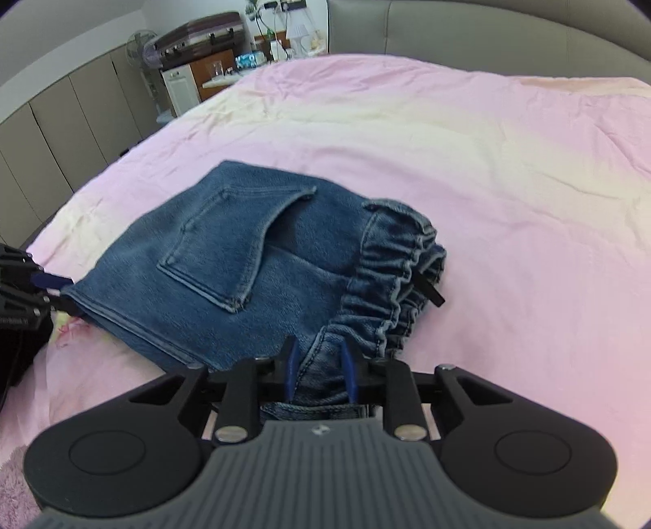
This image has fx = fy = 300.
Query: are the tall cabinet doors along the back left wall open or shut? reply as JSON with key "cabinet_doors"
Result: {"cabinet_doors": "shut"}
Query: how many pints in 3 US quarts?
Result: There are 6 pints in 3 US quarts.
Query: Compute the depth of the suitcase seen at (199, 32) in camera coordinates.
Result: Close to 112.0 cm.
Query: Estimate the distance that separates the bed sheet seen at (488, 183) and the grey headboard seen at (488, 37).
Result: Close to 73.3 cm.
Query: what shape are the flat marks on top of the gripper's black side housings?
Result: round, like circles
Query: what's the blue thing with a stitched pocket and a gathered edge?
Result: It's a folded denim garment.
